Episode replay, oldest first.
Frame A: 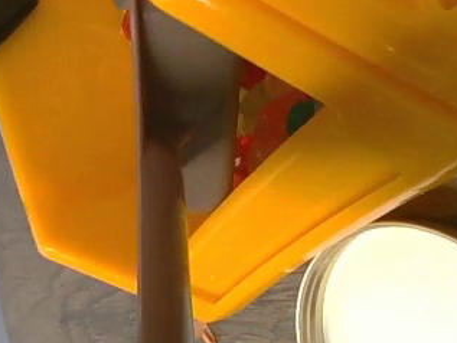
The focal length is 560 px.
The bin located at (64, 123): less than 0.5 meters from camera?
yes
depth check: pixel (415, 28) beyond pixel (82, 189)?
no
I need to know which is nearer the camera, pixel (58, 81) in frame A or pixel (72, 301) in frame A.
pixel (58, 81) in frame A
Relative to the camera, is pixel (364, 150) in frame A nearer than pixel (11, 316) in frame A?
yes
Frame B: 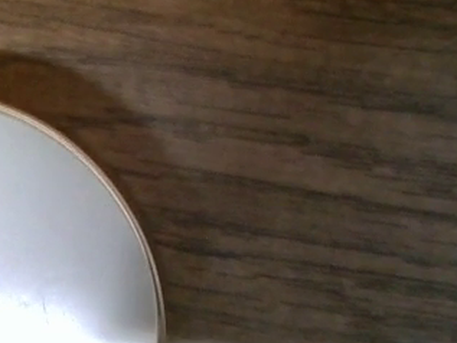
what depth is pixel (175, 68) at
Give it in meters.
0.104 meters
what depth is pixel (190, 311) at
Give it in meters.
0.110 meters
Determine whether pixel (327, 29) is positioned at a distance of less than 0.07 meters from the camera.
no
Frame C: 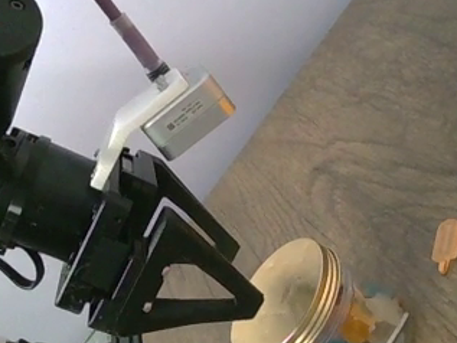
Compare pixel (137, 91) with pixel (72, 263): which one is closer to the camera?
pixel (72, 263)
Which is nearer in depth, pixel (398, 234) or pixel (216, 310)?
pixel (216, 310)
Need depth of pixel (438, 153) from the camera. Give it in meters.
0.405 meters
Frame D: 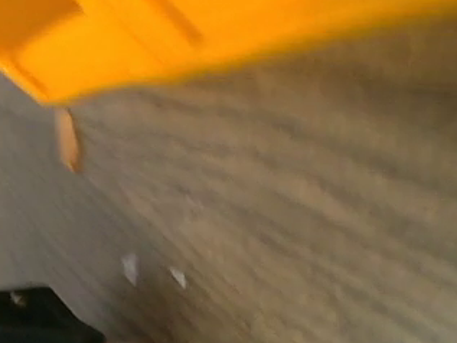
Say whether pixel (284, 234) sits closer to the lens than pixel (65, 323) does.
yes
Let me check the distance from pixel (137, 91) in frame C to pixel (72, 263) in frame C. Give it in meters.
0.506 meters
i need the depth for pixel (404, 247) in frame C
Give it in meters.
0.378 meters
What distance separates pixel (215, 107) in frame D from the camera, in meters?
0.189 meters
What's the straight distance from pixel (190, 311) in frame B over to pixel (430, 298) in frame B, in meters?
0.045 meters
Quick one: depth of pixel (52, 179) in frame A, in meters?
0.189 meters
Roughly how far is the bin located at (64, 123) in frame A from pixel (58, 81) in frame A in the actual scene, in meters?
0.017 meters
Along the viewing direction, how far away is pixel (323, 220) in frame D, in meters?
0.150 meters
